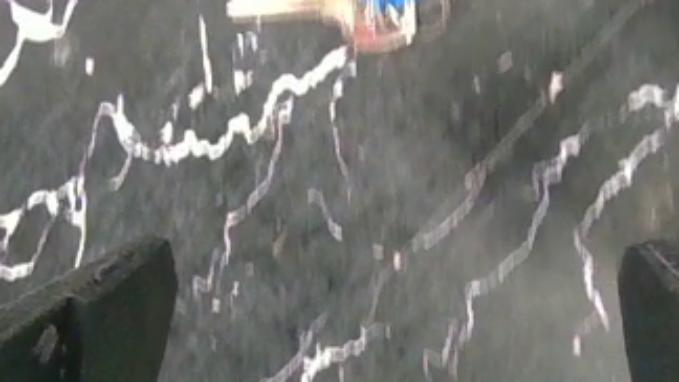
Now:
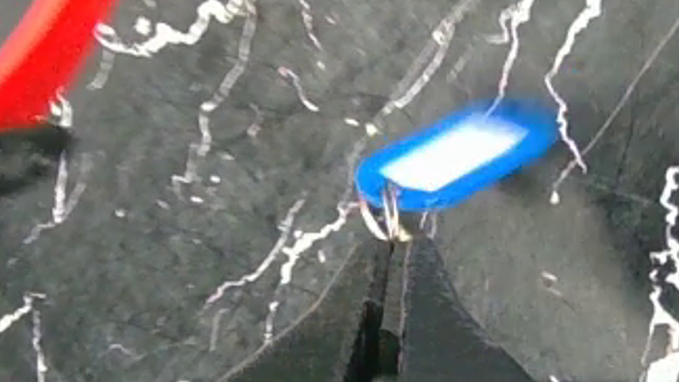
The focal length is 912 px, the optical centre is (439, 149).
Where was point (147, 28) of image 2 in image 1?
[171, 135]
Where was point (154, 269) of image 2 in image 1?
[168, 365]
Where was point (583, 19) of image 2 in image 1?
[615, 184]
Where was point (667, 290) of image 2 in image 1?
out of view
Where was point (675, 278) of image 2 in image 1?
out of view
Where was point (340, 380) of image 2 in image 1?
on the gripper
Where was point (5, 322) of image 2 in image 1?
out of view
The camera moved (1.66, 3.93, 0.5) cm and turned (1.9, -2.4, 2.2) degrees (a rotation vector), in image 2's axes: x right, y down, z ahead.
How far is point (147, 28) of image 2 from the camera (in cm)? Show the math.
In image 1: (171, 135)
Lens distortion: small
Corrected for the turn = (171, 135) rotated by (-1.9, 2.4, -2.2) degrees = (212, 175)
Parallax in y = 175 - 28 = 147 px
Pixels from centre = 175 - 149 = 26 px
Depth = (focal length * move down - pixels from centre * move ahead) / parallax = (912 * 3.93 - 26 * 0.5) / 147 = (3584.16 - 13) / 147 = 3571.16 / 147 = 24.3 cm
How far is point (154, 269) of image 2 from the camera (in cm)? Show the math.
In image 1: (168, 365)
Lens distortion: small
Corrected for the turn = (168, 365) rotated by (-1.9, 2.4, -2.2) degrees = (216, 404)
Parallax in y = 404 - 269 = 135 px
Pixels from centre = 404 - 149 = 255 px
Depth = (focal length * move down - pixels from centre * move ahead) / parallax = (912 * 3.93 - 255 * 0.5) / 135 = (3584.16 - 127.5) / 135 = 3456.66 / 135 = 25.6 cm
